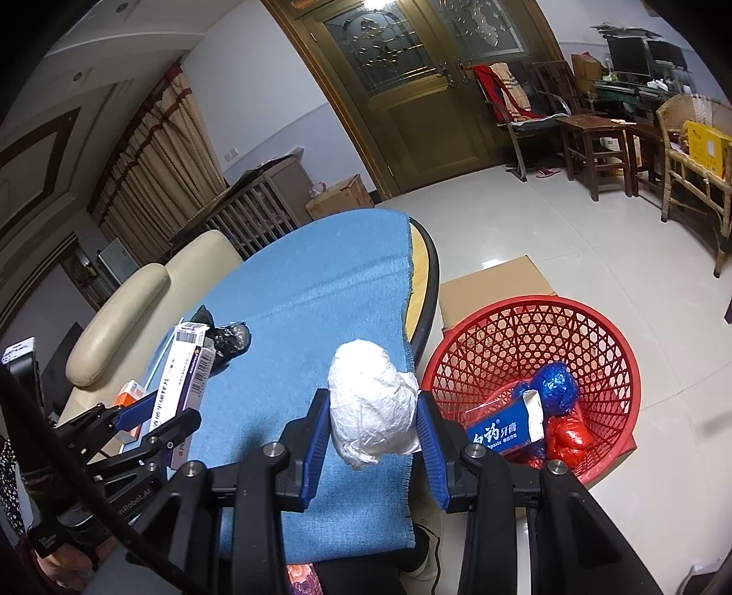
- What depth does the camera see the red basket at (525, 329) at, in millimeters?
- The camera is 337 millimeters from the red basket at (525, 329).
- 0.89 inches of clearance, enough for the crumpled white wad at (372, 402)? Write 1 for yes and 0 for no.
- 0
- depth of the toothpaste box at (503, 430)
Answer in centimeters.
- Its depth is about 27.3 centimeters.
